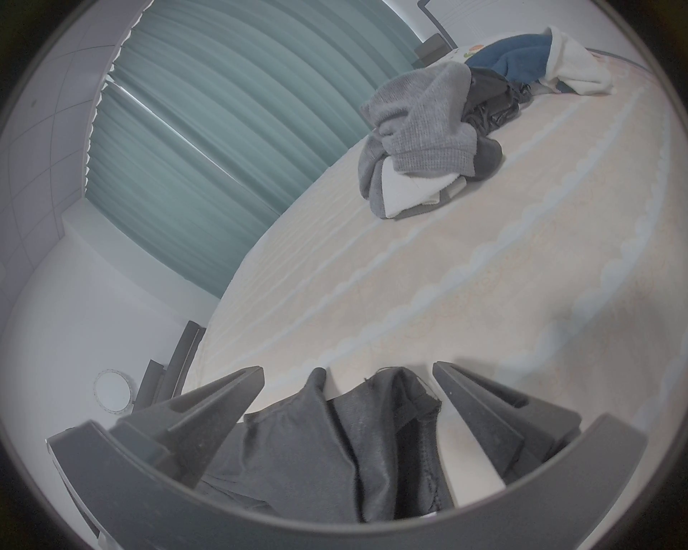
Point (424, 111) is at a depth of 13.2 cm.
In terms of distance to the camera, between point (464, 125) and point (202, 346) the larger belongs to point (202, 346).
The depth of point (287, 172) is 124.1 cm.
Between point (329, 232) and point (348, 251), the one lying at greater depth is point (329, 232).
